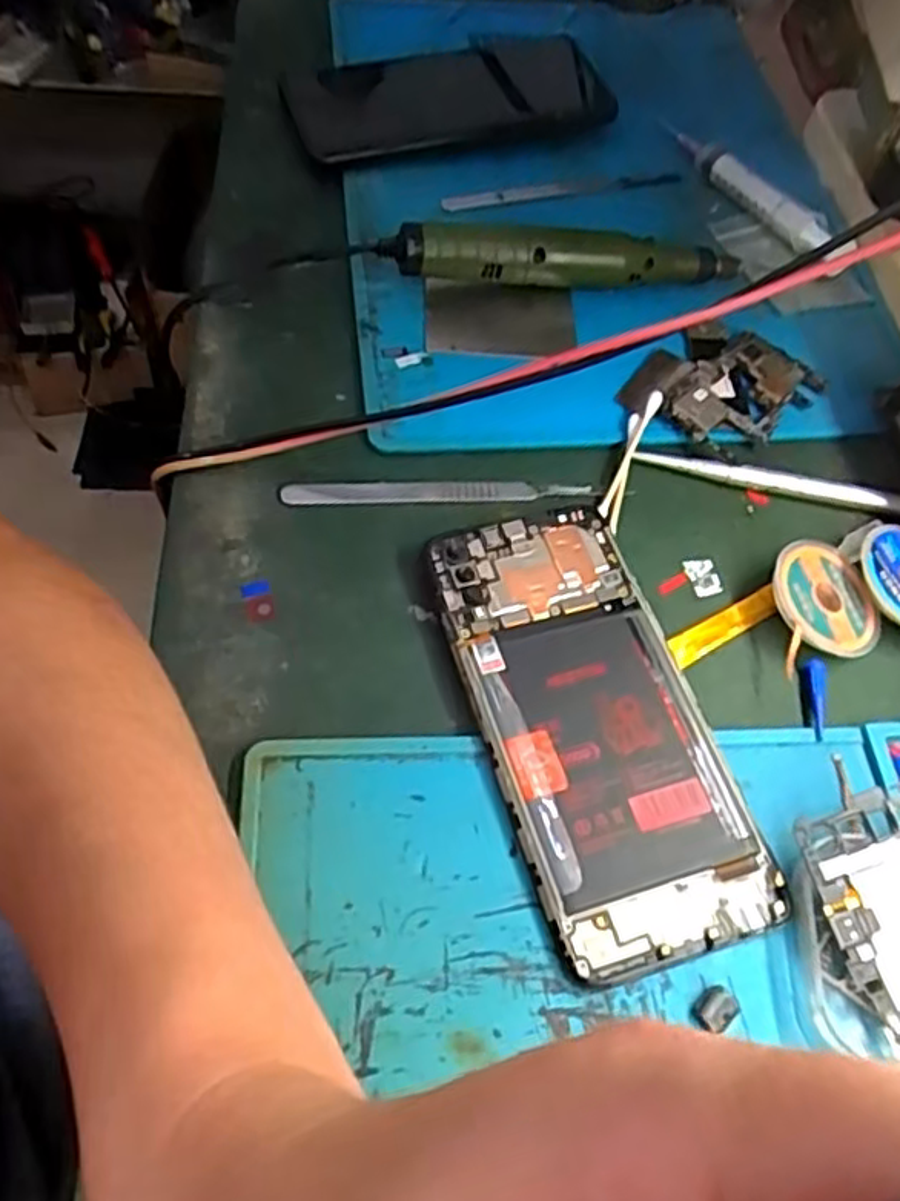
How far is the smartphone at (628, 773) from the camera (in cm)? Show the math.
Edge pixels: (527, 517), (685, 960)
Physical size across the view ≈ 15.5 cm
Apparent size = √((685 - 527)² + (960 - 517)²) = 470 px
Focal length ≈ 880 px
Distance = focal length · physical size / apparent size = 880 · 15.5 / 470 = 29.0 cm
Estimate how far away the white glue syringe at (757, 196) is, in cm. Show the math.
Edge pixels: (667, 124), (819, 246)
Physical size across the view ≈ 9.8 cm
Apparent size = √((819 - 667)² + (246 - 124)²) = 195 px
Distance = focal length · physical size / apparent size = 880 · 9.8 / 195 = 44.2 cm
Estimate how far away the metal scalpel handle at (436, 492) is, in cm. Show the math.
Edge pixels: (278, 496), (596, 490)
Physical size across the view ≈ 12.4 cm
Apparent size = √((596 - 278)² + (496 - 490)²) = 318 px
Distance = focal length · physical size / apparent size = 880 · 12.4 / 318 = 34.3 cm
